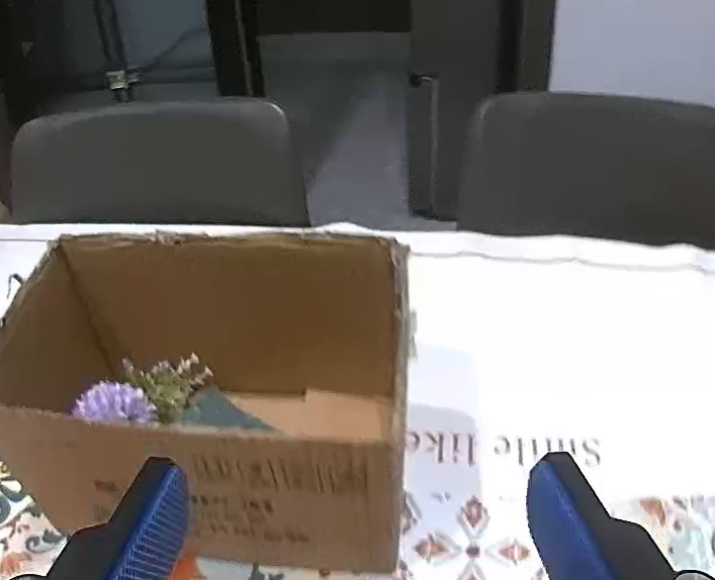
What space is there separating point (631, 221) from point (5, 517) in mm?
653

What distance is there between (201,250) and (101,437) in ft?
0.471

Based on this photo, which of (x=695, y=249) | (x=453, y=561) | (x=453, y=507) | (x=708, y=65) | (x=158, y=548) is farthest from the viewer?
(x=708, y=65)

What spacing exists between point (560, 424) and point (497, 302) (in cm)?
13.9

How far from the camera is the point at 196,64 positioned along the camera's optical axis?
4.965 feet

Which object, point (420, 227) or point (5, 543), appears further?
point (420, 227)

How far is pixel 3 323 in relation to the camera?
0.319 meters

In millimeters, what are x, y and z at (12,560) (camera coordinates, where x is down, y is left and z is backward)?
(188, 241, -357)

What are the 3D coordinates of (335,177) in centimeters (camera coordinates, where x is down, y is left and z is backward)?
(-38.7, 7.6, -211.9)

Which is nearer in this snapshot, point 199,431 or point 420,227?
point 199,431

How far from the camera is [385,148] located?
7.447 ft

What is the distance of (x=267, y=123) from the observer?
620 millimetres

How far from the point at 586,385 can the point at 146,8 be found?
142.7cm

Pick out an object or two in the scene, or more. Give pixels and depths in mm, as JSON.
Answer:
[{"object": "dark green cloth", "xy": [226, 412], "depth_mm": 408}, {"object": "purple flower", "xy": [114, 402], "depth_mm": 376}, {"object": "open cardboard box", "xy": [246, 496], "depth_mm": 292}]

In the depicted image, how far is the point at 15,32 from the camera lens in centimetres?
146.2

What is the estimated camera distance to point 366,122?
243.8 cm

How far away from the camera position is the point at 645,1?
113.1 cm

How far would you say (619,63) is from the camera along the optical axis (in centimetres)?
123.8
